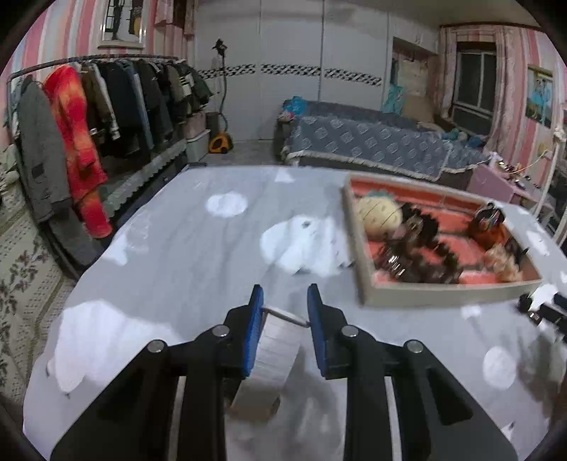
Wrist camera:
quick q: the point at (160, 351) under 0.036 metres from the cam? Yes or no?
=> No.
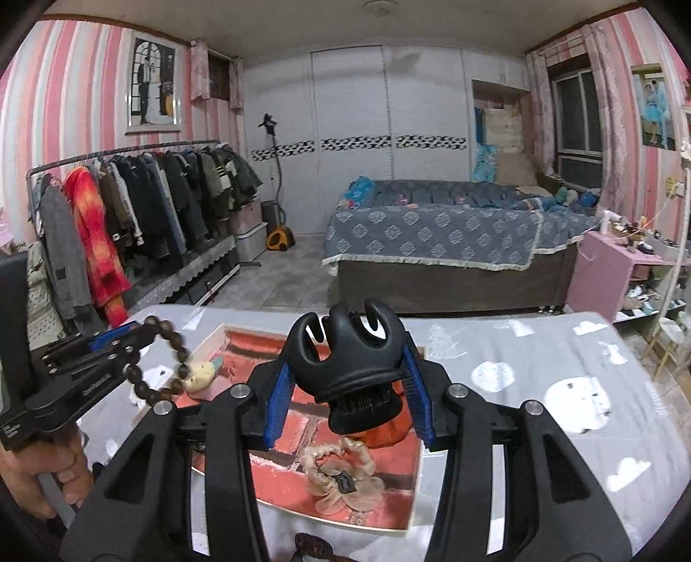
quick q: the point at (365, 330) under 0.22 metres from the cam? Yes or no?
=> Yes.
